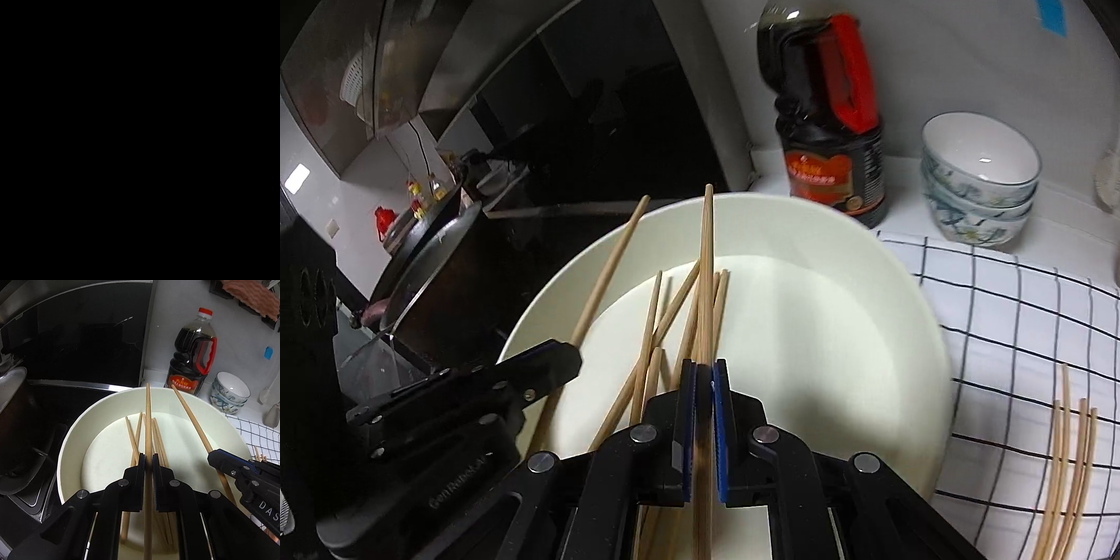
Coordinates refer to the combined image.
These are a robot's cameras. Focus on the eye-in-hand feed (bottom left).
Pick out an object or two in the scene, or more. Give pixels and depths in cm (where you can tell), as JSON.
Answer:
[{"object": "dark soy sauce bottle", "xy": [193, 360], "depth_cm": 25.9}, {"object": "dark pot", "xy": [2, 420]}, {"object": "metal spatula", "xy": [274, 416]}, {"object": "large white bowl", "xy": [71, 443], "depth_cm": 16.3}]

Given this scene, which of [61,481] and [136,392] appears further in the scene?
[136,392]

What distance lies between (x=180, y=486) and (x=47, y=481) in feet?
0.740

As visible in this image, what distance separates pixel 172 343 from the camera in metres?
0.327

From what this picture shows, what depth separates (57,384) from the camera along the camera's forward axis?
1.236 ft

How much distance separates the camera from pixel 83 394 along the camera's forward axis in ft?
1.136

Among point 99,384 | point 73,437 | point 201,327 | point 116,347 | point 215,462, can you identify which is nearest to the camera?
point 215,462

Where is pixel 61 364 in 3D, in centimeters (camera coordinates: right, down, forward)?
(-24.4, -17.4, 33.2)

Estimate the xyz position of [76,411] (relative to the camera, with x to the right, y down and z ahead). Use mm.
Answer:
(-159, -23, 302)

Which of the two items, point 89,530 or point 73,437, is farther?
point 73,437

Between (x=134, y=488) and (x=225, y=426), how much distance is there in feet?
0.718

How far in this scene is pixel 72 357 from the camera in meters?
0.312

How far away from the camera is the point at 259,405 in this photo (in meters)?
0.371

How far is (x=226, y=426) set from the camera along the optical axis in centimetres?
21.1

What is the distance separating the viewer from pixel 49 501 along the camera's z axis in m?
0.154

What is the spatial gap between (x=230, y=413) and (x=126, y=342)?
0.338m

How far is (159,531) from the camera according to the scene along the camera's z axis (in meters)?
0.129

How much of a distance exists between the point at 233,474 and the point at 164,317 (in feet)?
1.234
